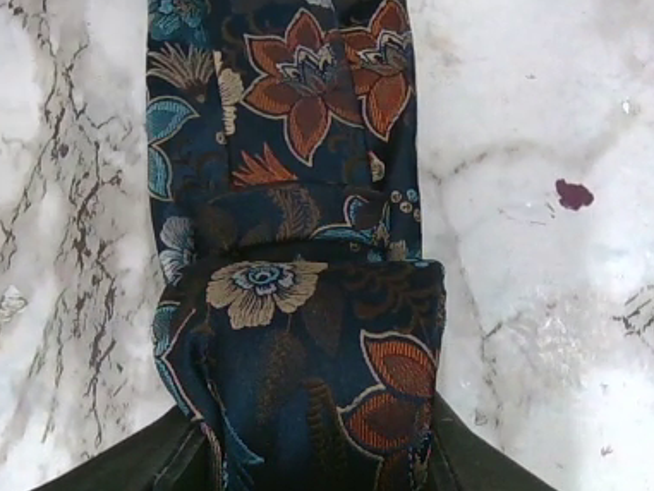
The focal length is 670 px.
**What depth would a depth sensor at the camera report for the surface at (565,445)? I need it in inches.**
5.8

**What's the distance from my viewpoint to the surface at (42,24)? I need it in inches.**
7.5

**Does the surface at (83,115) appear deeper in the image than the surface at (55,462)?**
yes

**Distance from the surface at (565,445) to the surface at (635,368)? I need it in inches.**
1.0

